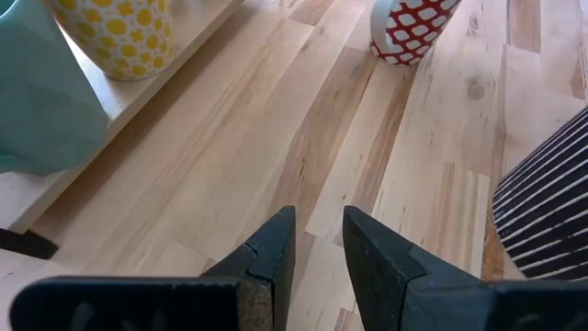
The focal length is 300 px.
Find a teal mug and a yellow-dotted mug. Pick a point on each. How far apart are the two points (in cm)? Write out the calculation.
Teal mug: at (53, 119), depth ≈ 17.2 cm
Yellow-dotted mug: at (119, 28), depth ≈ 19.9 cm
Gap across the image ≈ 6.9 cm
Depth gap = 19.9 - 17.2 = 2.7 cm
Total distance = sqrt(gap across the image^2 + depth gap^2) = sqrt(6.9^2 + 2.7^2) = 7.4 cm
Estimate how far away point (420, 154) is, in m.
0.273
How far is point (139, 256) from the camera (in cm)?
21.6
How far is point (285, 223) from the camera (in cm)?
8.7
